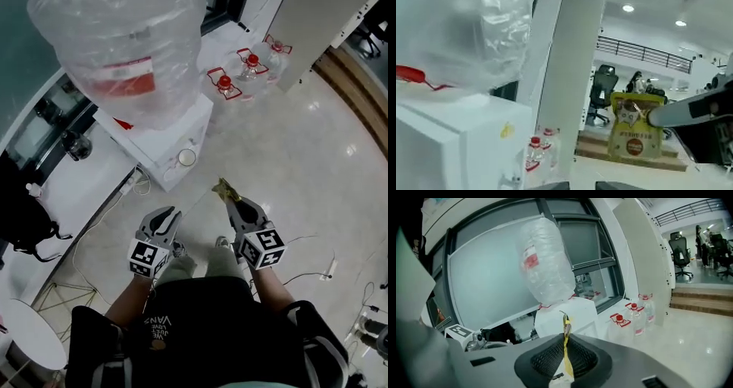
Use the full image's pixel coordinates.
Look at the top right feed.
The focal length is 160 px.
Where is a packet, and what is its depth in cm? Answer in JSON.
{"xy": [635, 129], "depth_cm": 21.7}
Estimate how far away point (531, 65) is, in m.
1.559
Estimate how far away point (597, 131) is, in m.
3.190
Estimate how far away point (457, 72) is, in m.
0.225
